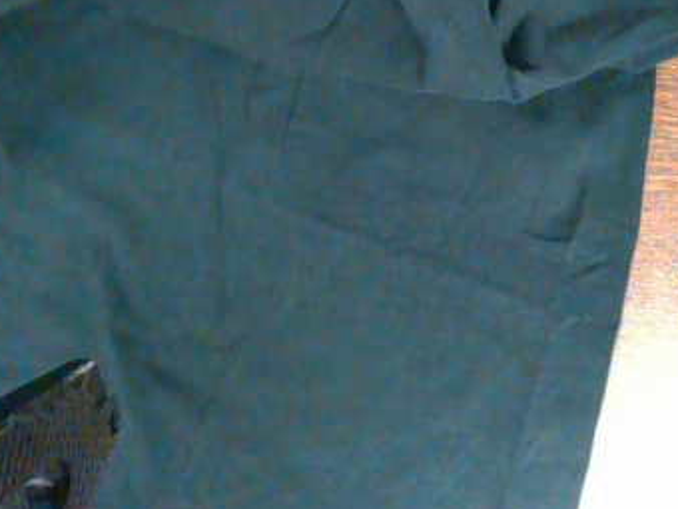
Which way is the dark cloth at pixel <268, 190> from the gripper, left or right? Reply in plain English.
The dark cloth at pixel <268, 190> is positioned to the gripper's left.
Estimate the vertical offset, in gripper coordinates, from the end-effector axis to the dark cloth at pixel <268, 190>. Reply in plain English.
The gripper's vertical error to the dark cloth at pixel <268, 190>, expressed in its own frame, is 3 in down.
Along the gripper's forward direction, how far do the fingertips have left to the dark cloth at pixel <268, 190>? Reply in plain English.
The remaining forward travel before the fingers are even with the dark cloth at pixel <268, 190> is 8 in.
